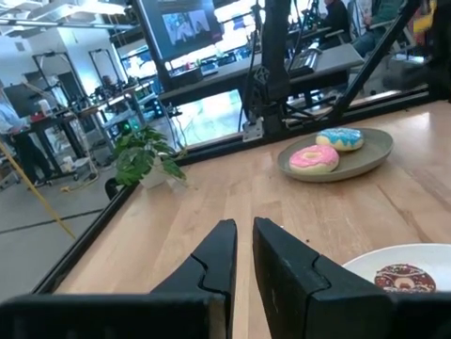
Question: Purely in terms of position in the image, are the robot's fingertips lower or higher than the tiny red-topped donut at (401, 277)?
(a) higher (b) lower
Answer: a

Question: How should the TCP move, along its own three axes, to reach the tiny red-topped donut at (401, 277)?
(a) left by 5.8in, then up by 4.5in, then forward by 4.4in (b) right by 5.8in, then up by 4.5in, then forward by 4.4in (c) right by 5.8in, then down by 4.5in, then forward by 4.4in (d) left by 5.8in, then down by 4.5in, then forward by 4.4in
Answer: c

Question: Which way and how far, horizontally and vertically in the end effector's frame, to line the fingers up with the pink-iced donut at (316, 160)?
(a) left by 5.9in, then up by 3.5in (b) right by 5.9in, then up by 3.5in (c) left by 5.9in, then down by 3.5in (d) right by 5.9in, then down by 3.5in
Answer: d

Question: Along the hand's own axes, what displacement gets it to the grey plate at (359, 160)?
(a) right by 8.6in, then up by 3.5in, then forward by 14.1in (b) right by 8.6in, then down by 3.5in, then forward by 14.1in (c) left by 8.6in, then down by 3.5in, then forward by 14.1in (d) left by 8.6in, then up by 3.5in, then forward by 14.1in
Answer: b

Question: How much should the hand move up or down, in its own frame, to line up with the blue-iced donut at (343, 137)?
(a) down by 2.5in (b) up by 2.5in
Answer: a

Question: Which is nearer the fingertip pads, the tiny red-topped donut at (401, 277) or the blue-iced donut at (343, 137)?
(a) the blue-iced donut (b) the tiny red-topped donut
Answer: b

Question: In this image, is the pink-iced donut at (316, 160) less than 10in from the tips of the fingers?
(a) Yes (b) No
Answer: b

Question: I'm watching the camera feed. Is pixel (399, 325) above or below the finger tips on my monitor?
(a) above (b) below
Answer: b

